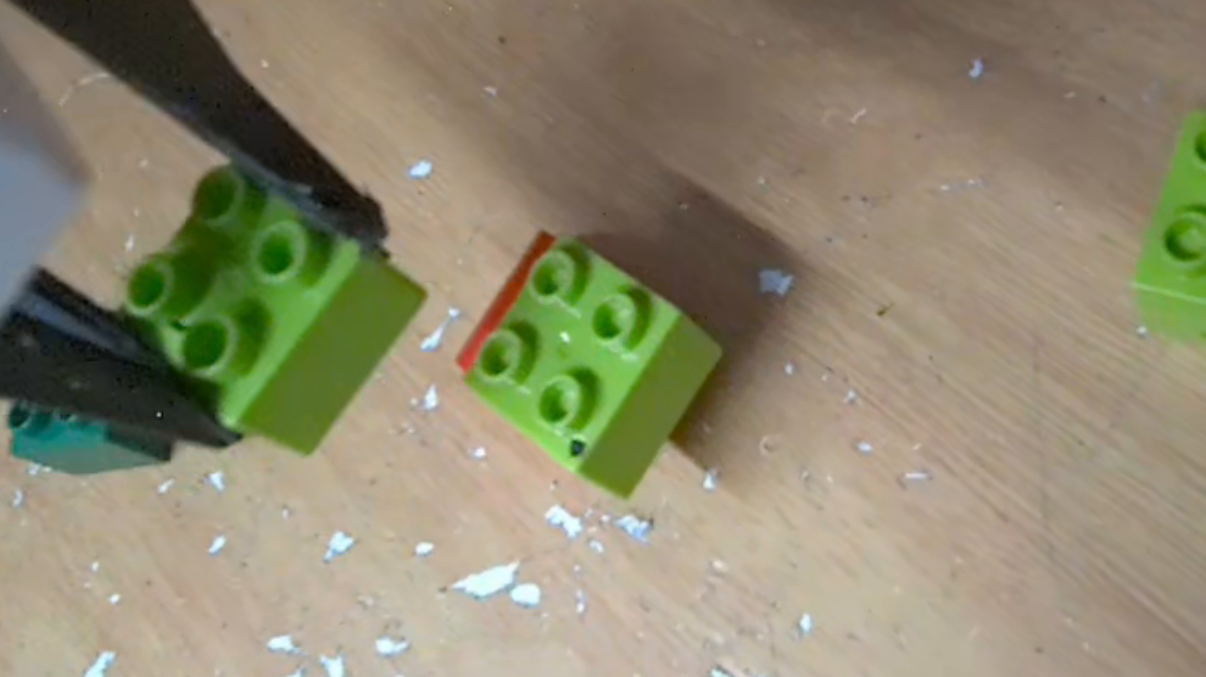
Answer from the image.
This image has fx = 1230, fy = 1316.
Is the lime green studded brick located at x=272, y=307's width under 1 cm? No.
